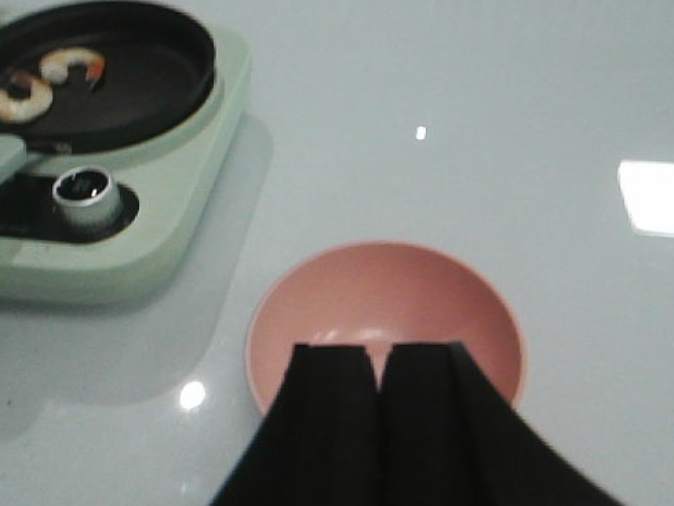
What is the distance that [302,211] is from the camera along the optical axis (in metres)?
0.48

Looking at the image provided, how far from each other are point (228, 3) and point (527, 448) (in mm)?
685

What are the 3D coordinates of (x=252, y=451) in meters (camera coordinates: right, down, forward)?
(-0.010, 0.024, 0.086)

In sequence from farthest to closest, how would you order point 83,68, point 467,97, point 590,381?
point 467,97, point 83,68, point 590,381

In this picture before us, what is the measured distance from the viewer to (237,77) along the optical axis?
498 mm

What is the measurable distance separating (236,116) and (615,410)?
318mm

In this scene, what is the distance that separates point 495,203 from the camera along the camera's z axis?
48.5 cm

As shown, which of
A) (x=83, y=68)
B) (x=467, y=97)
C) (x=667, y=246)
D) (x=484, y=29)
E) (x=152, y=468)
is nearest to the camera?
(x=152, y=468)

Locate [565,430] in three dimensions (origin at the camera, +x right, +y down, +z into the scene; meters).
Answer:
(0.121, 0.094, 0.362)

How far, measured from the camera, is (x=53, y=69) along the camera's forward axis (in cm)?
48.8

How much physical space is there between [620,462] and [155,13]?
0.44 meters

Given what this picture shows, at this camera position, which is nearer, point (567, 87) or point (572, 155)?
point (572, 155)

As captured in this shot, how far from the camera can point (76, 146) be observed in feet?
1.39

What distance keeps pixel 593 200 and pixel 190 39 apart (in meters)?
0.32

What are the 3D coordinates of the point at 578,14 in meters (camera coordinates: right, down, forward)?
(0.250, -0.247, 0.685)

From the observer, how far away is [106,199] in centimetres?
37.7

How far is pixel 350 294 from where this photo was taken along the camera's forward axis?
38.6 centimetres

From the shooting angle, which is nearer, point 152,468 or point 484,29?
point 152,468

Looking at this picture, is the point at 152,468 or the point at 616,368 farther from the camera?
the point at 616,368

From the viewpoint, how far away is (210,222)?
47.3cm

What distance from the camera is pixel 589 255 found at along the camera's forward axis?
44.9cm

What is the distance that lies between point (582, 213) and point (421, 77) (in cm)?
20.3
